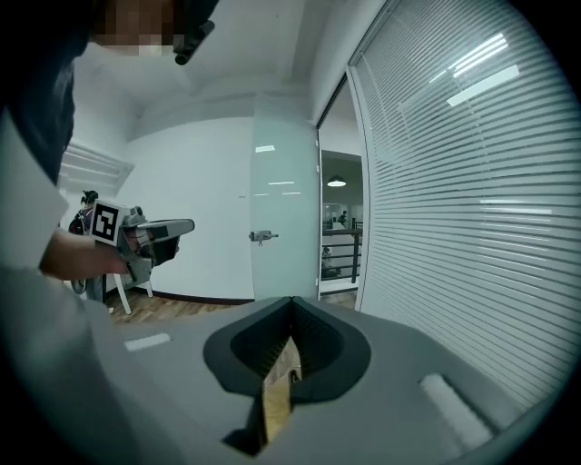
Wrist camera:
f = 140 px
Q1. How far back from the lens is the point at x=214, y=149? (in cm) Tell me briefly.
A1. Estimated at 144 cm.

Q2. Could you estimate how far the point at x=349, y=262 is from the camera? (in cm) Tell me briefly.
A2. About 214 cm from the camera.

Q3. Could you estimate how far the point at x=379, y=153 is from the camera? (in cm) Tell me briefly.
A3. 60 cm.

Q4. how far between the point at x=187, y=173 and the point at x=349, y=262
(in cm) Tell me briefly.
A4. approx 269 cm

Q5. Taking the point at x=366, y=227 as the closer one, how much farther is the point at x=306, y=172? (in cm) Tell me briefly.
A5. 70 cm more distance.

